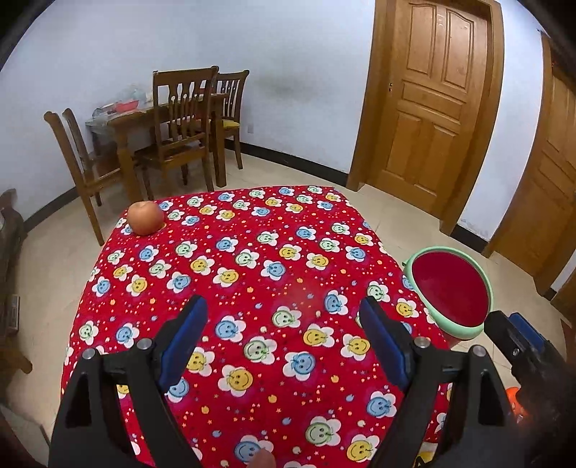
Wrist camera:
nearer the camera? point (171, 250) or point (270, 320)
Answer in JSON. -> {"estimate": "point (270, 320)"}
Quick one: depth of point (371, 133) in centimetres? Answer in JSON. -> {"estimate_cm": 151}
Quick check: how far is point (371, 133) from point (424, 169) in centimetres? Answer in JSON. -> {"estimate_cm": 53}
Quick check: how far is point (171, 250) from point (136, 311) in centimetres? Answer in JSON. -> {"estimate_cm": 13}
Would you say point (263, 400) lies more than 40cm from where the camera is? Answer in JSON. -> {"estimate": false}
Is the distance from the camera to point (136, 311) smaller than the distance from the camera to point (209, 66)? Answer in JSON. -> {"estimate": true}
I want to know how far point (424, 169) is from the camera. [centimetres] Answer in JSON. -> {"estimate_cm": 150}
